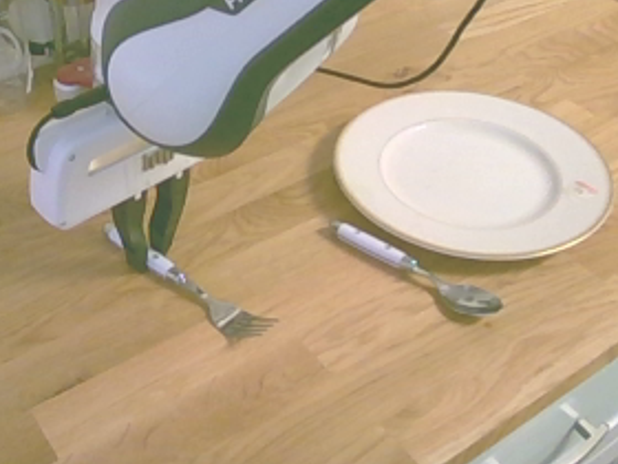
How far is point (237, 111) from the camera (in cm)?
43.7
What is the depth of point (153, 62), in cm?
43.6
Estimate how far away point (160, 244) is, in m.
0.735
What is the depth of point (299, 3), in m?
0.394
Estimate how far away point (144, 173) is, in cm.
64.3
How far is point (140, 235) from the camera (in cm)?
69.2
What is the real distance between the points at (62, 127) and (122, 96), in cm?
13.7
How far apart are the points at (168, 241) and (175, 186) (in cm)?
5.9
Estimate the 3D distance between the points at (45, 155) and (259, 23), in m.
0.232
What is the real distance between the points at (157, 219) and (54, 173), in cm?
15.6
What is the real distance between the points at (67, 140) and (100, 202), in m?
0.065
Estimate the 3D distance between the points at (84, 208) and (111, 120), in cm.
6.9
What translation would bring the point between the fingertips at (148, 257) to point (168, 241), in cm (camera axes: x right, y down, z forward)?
1.8, -1.4, -1.1
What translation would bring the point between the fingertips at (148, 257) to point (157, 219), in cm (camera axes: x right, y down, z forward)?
0.9, -3.3, -1.5
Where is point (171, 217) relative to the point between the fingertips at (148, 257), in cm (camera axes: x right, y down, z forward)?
2.1, -3.6, -2.8
